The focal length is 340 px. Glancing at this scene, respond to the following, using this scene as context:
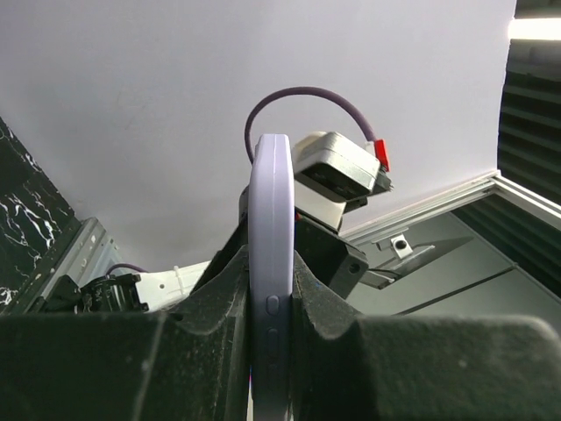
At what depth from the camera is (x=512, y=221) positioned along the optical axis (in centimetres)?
290.9

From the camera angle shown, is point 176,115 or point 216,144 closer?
point 176,115

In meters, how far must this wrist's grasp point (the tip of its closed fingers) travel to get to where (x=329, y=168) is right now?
0.082

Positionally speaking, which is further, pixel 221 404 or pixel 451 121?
pixel 451 121

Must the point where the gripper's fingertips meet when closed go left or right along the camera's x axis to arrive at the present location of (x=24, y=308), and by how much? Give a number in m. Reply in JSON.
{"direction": "left", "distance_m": 0.357}

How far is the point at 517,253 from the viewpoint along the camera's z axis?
297.0 centimetres

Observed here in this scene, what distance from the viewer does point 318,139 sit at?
0.218 meters

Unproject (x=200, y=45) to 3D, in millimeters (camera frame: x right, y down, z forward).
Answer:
(-130, -296, 600)

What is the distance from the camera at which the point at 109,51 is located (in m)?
0.588

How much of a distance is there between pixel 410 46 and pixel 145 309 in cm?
65.9

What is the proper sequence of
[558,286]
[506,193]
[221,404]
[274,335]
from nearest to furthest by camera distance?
1. [221,404]
2. [274,335]
3. [506,193]
4. [558,286]

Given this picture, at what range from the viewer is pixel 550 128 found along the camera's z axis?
7.029ft

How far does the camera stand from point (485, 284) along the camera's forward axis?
9.795 feet

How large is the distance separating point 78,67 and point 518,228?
3.334 meters

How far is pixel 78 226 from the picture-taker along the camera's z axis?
69.2cm

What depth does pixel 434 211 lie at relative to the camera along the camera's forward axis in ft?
2.818

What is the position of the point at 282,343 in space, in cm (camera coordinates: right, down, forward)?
(0.2, 3.7, 9.7)

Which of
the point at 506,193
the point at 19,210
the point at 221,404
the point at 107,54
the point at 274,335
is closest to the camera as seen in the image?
the point at 221,404

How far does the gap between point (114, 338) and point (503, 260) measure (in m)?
3.769

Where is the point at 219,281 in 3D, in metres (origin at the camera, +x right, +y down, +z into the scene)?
(-0.016, 0.020, 0.102)

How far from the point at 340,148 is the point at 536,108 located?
2621 mm

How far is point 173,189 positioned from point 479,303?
3.004 meters

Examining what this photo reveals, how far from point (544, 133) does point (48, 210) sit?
272.1 centimetres

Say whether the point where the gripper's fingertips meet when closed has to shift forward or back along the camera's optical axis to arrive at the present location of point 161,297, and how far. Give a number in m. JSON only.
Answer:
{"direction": "forward", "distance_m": 0.364}

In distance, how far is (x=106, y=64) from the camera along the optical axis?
59.7 centimetres

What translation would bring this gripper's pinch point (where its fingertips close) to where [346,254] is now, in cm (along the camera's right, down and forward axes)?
(5.1, 1.0, 8.5)

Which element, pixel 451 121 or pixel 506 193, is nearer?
pixel 451 121
